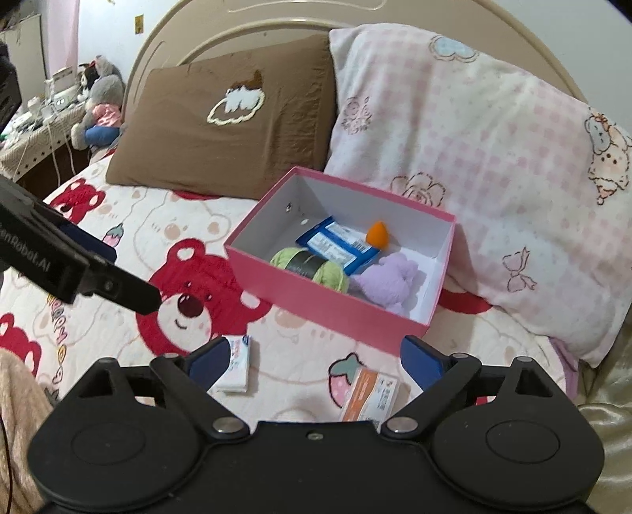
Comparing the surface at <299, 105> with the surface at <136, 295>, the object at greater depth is the surface at <299, 105>.
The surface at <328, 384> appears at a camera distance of 37.2 centimeters.
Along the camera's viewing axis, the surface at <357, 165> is 47.6 centimeters out.
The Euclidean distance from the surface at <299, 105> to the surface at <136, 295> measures 46.6 centimeters.
